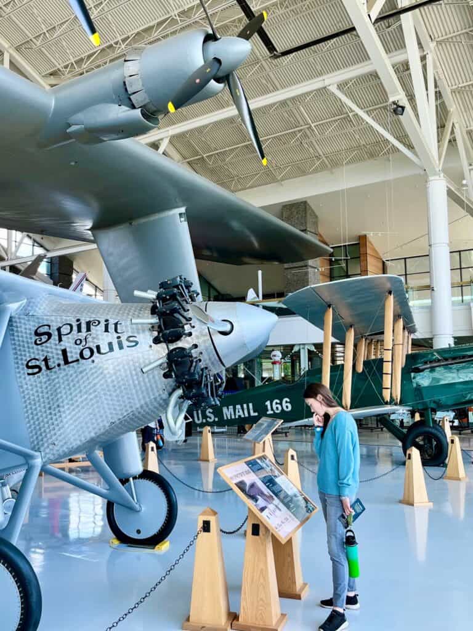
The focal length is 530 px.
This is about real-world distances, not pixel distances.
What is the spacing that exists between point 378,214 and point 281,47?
7613 mm

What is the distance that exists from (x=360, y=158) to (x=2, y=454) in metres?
16.8

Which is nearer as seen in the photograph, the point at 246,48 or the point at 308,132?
the point at 246,48

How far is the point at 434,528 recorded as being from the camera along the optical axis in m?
5.46

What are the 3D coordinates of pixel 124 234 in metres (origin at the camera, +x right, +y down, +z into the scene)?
(-1.55, -1.12, 7.29)

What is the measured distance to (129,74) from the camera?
166 inches

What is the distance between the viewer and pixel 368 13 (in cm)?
968

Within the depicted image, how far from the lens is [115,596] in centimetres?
366

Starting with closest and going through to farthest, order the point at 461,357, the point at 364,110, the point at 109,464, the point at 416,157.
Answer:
the point at 109,464 < the point at 461,357 < the point at 416,157 < the point at 364,110

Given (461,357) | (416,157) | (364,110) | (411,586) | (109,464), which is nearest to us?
(411,586)

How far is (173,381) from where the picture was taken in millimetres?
3102

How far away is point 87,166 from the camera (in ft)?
18.6

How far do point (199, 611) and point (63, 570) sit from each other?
160 cm

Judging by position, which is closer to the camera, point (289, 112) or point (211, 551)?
point (211, 551)

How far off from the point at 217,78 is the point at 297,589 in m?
3.89

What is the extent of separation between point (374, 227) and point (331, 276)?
9.10 ft

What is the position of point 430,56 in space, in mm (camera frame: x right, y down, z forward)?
(4708, -6260, 12766)

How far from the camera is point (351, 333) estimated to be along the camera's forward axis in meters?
8.62

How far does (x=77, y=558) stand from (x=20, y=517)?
180 cm

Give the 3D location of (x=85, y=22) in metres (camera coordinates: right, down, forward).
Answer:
(-1.08, -2.10, 3.79)

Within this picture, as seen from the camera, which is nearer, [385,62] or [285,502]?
[285,502]

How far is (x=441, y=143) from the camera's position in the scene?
13.7 metres

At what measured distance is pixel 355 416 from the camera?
834 centimetres
